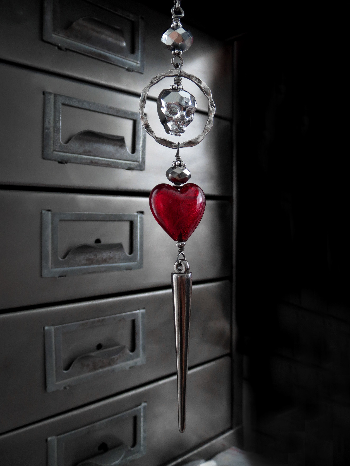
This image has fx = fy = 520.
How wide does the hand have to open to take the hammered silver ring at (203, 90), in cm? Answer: About 2.8 centimeters.
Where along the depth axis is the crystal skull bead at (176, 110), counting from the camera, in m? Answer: Around 0.187 meters.
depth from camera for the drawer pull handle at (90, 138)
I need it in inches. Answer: That's 12.6 inches.
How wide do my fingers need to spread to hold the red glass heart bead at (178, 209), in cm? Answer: About 2.0 centimeters.
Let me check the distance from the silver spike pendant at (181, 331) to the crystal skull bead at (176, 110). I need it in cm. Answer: Around 8.1 centimeters, point to point.
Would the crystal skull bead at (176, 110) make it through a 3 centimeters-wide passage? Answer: yep
